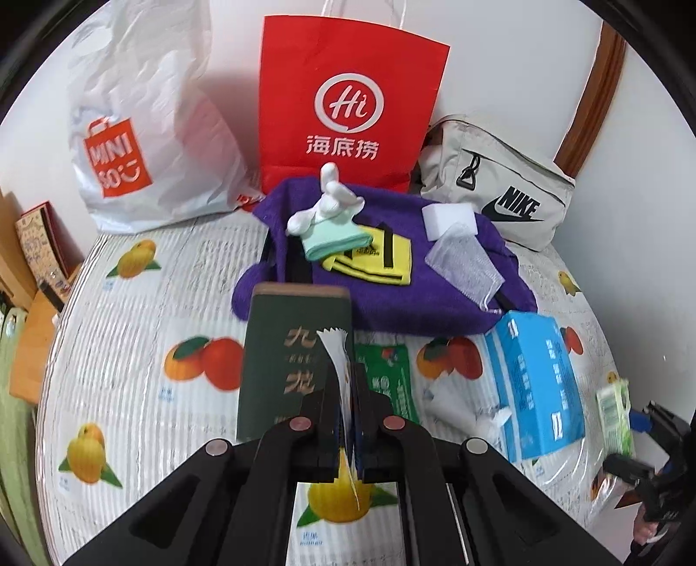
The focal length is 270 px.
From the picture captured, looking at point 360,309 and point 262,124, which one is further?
point 262,124

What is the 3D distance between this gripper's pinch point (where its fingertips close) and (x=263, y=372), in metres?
0.062

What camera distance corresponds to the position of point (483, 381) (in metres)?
0.255

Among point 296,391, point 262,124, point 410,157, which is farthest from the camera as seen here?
point 410,157

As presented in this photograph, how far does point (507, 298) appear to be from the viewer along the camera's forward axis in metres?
0.314

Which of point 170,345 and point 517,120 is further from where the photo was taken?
point 517,120

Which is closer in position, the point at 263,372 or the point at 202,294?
the point at 263,372

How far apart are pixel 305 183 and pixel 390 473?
0.355 meters

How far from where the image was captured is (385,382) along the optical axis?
23.5cm

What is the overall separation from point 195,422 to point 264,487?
0.602ft

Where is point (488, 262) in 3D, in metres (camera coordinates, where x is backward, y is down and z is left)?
(-0.331, -0.056, -0.203)

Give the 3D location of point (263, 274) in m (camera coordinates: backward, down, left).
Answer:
(-0.241, -0.026, 0.074)

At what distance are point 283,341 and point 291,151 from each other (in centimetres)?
27.3

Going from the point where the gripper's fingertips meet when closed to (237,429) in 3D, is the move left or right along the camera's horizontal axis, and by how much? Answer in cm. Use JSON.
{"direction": "left", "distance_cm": 6.5}

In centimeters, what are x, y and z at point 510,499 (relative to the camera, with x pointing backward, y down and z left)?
(-4.6, 5.3, -4.5)

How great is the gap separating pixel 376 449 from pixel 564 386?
10.00 inches

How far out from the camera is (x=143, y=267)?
0.853 feet

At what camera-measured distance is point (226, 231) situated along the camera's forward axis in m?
0.315

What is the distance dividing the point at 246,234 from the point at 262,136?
0.137m

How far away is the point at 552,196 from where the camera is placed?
14.35 inches

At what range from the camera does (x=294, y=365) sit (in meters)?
0.169

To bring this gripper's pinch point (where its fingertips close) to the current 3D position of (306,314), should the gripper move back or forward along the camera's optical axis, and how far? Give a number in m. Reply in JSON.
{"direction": "forward", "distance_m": 0.063}

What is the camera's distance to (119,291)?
0.773 ft

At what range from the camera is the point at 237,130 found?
335 millimetres

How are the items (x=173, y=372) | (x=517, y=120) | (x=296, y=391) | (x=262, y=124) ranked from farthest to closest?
(x=517, y=120)
(x=262, y=124)
(x=173, y=372)
(x=296, y=391)

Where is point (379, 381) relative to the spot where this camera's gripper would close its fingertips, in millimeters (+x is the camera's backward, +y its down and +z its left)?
(-104, 37, -33)

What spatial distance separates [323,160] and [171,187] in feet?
0.673
